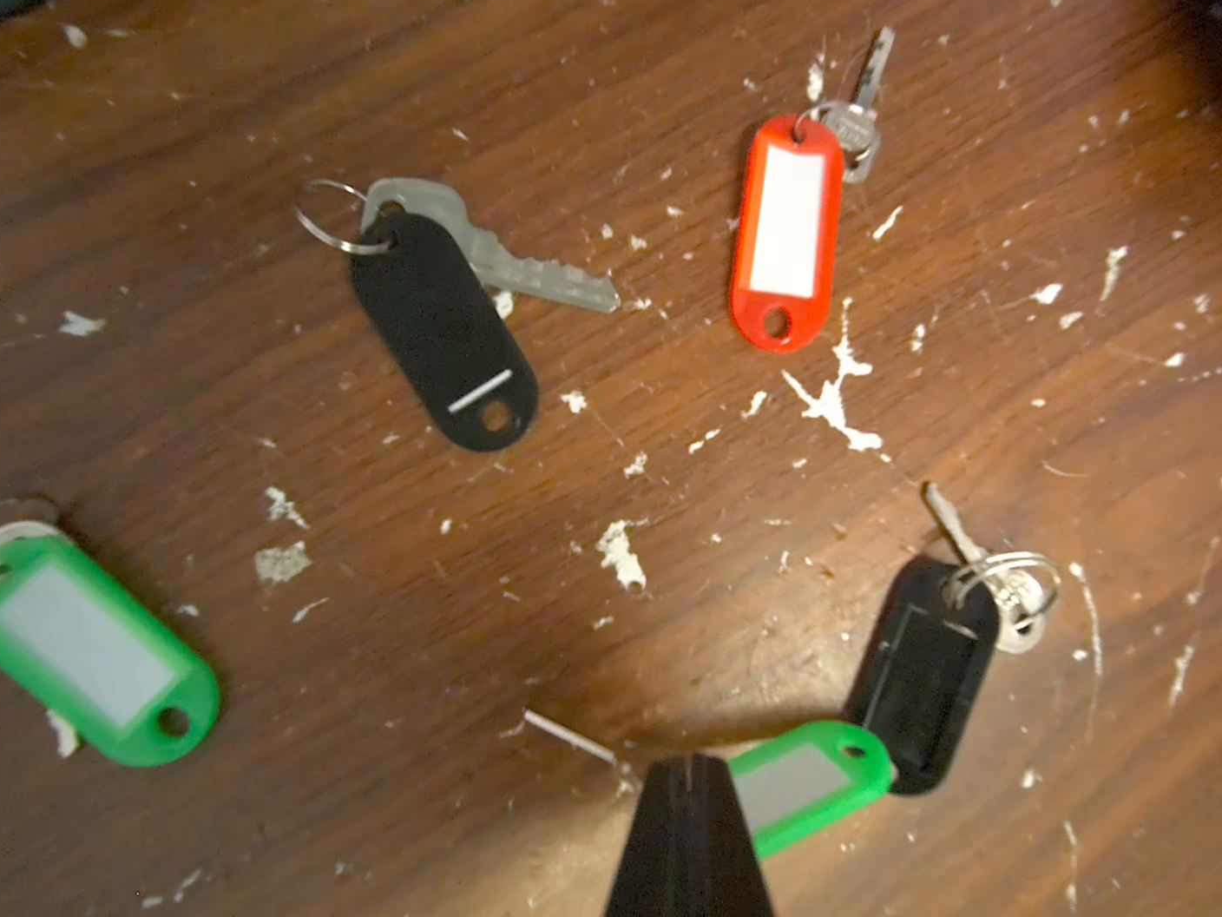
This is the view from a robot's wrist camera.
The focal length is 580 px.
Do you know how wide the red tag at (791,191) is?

0.8 in

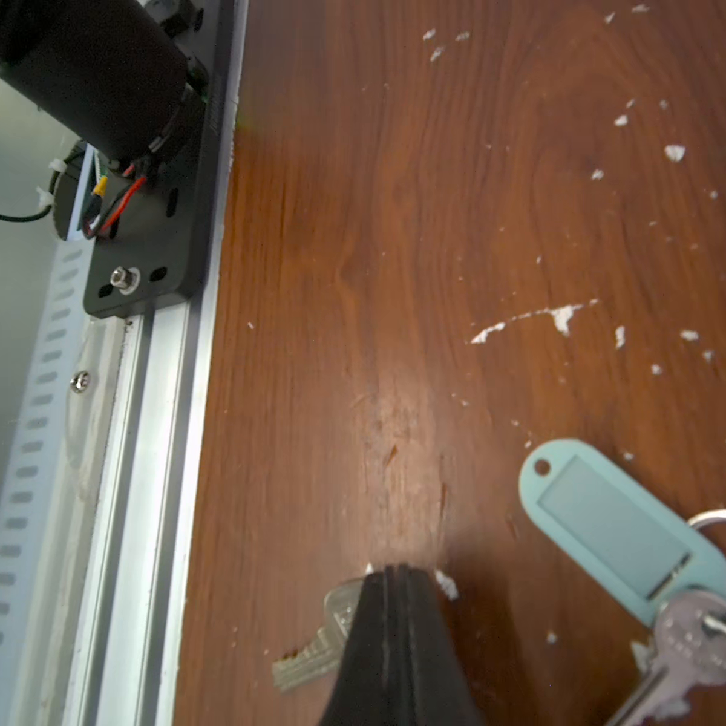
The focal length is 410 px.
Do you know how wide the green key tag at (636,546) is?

0.9 in

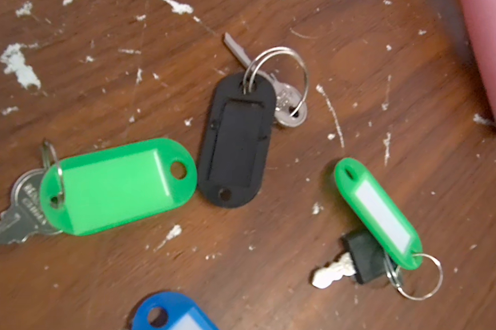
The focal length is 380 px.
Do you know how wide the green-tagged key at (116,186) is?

0.9 in

